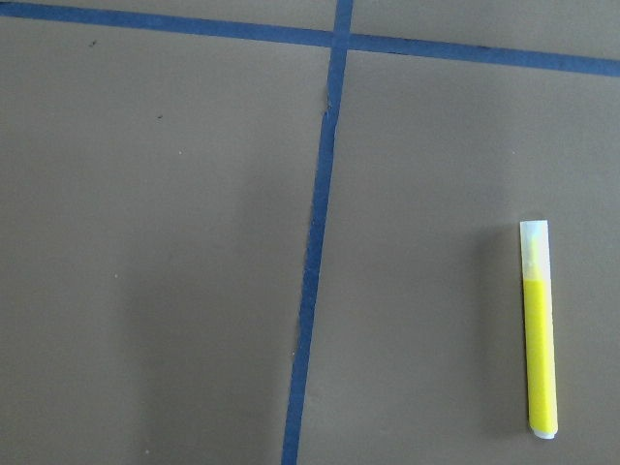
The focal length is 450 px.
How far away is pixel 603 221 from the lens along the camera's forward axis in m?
0.279

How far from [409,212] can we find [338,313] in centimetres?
7.9

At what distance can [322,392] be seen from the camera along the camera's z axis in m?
0.289

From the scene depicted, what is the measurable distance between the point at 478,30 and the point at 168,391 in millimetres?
305

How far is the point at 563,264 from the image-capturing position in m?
0.281

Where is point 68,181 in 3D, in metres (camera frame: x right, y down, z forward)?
(-0.160, -0.032, 0.294)

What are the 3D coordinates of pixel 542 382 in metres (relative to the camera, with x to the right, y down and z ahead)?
(0.143, 0.094, 0.277)

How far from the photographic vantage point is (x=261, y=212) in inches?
11.38

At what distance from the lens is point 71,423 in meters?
0.296

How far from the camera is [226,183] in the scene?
290 millimetres

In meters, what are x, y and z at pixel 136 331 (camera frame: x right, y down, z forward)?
(-0.115, 0.066, 0.294)

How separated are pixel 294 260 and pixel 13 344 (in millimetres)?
196

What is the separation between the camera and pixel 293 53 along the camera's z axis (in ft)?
0.940

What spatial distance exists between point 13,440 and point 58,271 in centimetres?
11.8

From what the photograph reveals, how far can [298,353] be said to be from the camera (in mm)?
289

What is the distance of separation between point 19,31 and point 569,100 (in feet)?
1.174

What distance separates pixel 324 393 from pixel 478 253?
5.24 inches

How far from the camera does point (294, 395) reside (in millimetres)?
290
